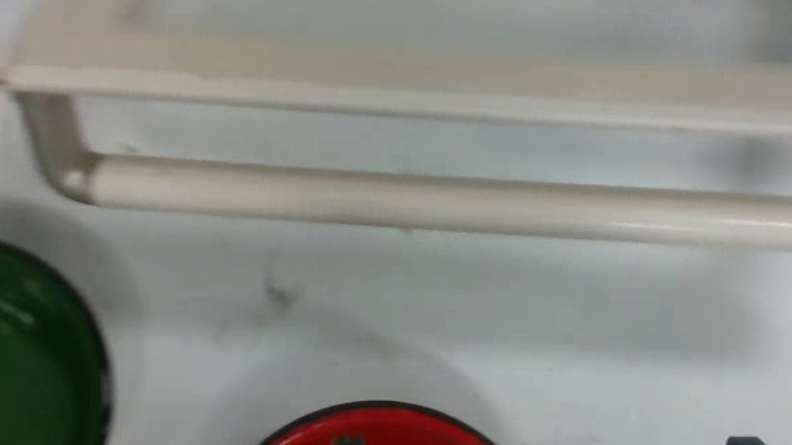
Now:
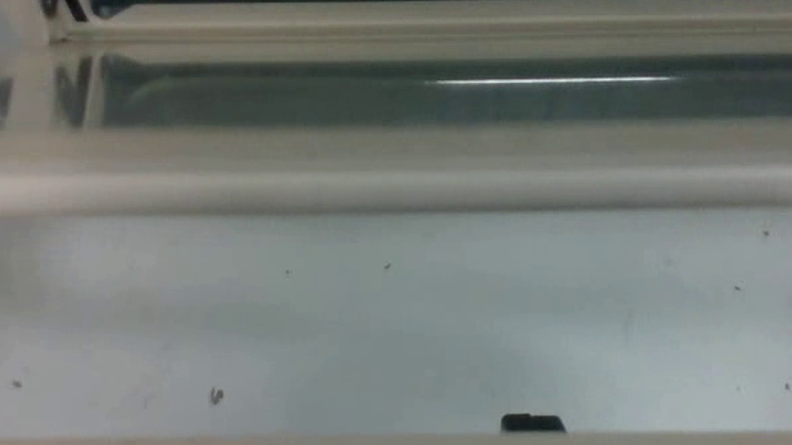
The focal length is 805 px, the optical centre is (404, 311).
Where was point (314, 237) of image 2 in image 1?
out of view
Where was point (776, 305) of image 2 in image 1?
[671, 30]
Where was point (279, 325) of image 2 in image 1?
[307, 18]
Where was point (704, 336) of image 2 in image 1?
[614, 49]
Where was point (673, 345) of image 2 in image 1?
[591, 54]
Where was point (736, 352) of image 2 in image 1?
[634, 62]
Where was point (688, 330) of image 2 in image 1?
[603, 44]
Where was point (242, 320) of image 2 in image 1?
[280, 11]
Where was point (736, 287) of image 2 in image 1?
[645, 15]
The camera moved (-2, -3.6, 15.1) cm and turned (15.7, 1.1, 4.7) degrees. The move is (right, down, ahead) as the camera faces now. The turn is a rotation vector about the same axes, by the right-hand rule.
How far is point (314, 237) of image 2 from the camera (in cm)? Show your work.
Match in image 1: out of view, so can't triangulate
Depth ≈ 35.2 cm
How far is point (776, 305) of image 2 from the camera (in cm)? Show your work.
Match in image 1: (671, 30)
Lens distortion: small
Corrected for the turn = (671, 30) rotated by (-15.7, -1.1, -4.7) degrees = (626, 243)
Parallax in x = 626 − 776 = -150 px
Pixels from centre = 626 − 404 = 222 px
Depth = (focal length × move right − pixels from centre × move ahead) ÷ parallax = (805 × (-2) − 222 × 15.1) ÷ (-150) = (-1610 − 3352.2) ÷ (-150) = -4962.2 ÷ (-150) = 33.1 cm
